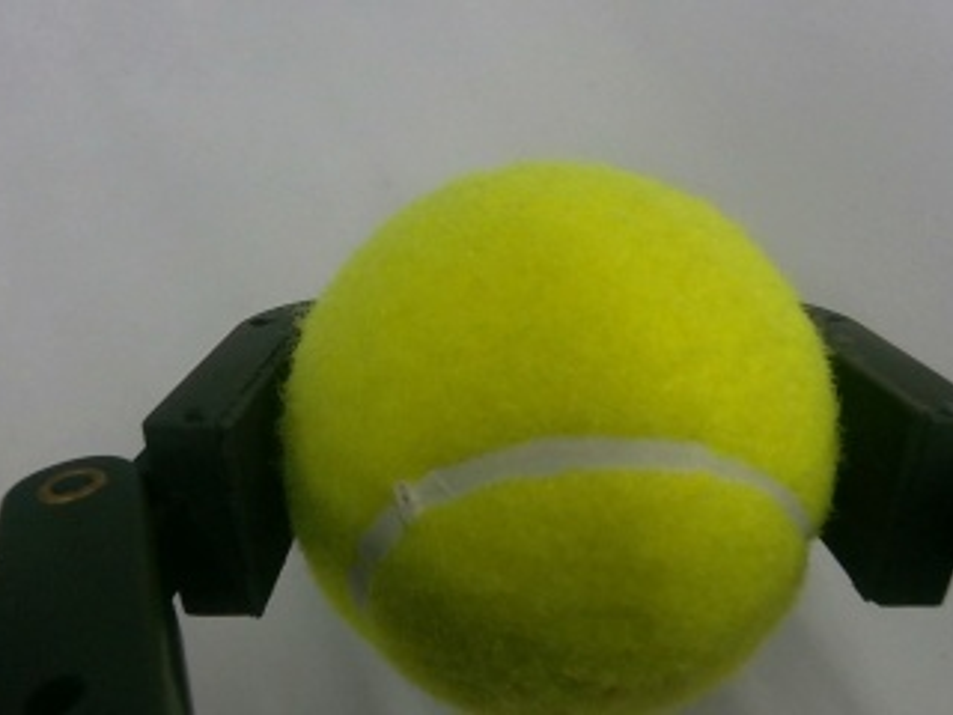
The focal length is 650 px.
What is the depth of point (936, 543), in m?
0.075
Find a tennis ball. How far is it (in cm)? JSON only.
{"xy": [558, 427], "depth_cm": 6.1}
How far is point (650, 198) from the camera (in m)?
0.073
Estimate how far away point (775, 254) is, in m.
0.133
